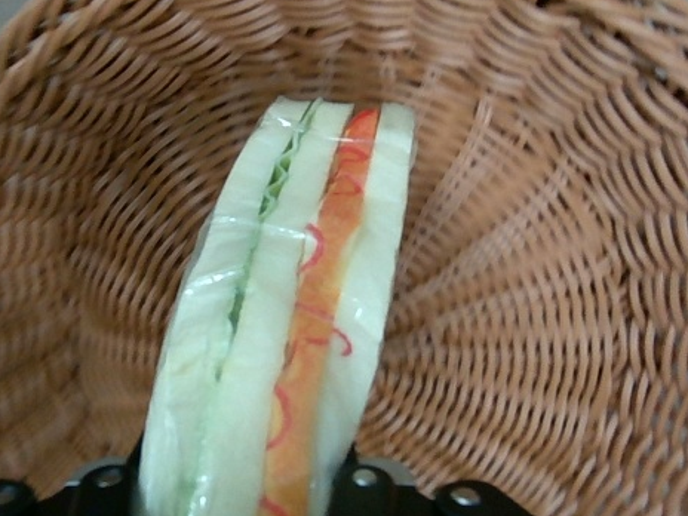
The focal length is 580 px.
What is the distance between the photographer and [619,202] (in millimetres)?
202

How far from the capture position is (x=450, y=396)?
0.752ft

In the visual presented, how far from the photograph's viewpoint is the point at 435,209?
8.24 inches

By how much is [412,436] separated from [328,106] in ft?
0.451

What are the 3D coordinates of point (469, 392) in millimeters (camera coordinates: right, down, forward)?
(49, 52, 230)

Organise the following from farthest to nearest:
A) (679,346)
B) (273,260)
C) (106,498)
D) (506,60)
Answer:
(679,346), (506,60), (273,260), (106,498)

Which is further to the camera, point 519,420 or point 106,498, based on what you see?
point 519,420

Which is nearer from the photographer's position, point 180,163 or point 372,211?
point 372,211

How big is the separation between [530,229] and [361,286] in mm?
97

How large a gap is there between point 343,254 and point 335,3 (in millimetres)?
84

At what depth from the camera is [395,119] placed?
0.165 meters

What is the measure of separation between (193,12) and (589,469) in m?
0.220

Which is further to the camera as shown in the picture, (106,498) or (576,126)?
(576,126)

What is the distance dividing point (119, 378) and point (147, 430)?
0.121 m

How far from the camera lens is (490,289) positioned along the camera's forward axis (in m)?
0.218

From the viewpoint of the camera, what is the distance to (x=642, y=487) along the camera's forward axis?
0.219 metres

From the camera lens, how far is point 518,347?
223mm

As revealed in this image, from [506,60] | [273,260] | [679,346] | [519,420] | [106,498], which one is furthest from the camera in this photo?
[519,420]

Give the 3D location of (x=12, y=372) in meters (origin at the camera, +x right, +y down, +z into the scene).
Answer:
(-0.128, 0.045, 0.213)

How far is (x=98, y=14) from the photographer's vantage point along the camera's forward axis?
0.155m

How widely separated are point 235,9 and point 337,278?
3.65 inches

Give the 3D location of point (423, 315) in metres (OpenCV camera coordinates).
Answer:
(0.029, 0.021, 0.220)

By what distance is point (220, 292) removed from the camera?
132mm
